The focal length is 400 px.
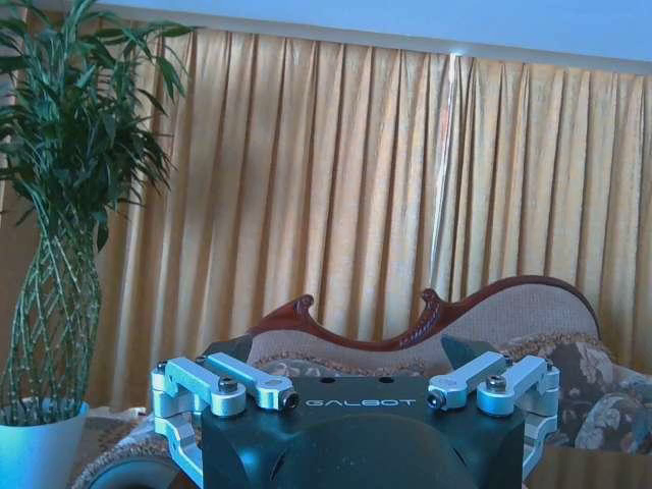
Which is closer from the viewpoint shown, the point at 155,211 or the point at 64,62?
the point at 64,62

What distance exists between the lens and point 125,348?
7.494 ft

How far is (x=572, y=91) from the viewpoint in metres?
2.449

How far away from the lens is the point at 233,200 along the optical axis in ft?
7.734

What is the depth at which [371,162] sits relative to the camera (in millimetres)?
2377

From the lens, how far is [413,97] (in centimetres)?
238.7

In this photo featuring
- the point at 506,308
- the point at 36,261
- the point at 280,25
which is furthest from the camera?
the point at 280,25

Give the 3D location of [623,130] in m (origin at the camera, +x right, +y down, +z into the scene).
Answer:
(1.823, -0.728, 2.452)

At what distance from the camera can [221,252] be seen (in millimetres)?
2360

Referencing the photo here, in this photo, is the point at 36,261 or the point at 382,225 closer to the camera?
the point at 36,261

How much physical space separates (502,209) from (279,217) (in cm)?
134.2

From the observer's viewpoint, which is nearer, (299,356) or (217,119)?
(299,356)

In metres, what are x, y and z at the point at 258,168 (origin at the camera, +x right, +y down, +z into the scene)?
(-0.408, -0.475, 2.364)

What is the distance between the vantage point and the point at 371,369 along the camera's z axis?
164.6 centimetres

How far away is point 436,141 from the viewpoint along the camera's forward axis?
2.383 metres

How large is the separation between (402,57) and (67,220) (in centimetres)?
198.4

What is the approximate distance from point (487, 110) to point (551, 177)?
566mm

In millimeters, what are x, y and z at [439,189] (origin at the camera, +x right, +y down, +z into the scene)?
(662, -350, 2374)

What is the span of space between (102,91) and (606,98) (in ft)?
9.331

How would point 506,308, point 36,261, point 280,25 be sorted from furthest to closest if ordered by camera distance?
1. point 280,25
2. point 506,308
3. point 36,261

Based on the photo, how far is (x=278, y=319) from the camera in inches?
71.09

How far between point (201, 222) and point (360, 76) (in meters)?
1.276

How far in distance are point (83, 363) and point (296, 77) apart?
1.858m
